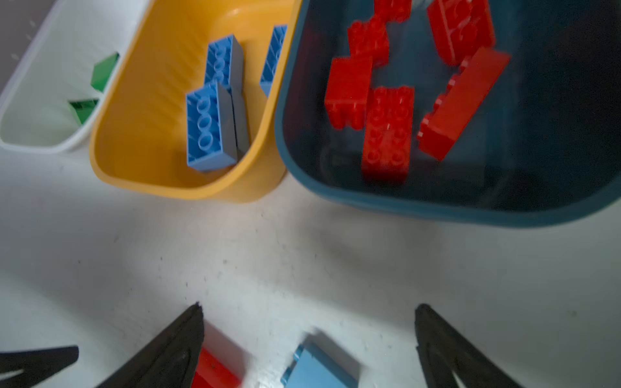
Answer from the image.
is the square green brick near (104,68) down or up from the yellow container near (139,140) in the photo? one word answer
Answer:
up
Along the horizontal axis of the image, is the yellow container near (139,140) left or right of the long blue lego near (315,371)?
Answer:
left
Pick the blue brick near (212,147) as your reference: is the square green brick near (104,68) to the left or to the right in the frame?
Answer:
left
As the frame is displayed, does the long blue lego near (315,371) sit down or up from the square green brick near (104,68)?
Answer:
down
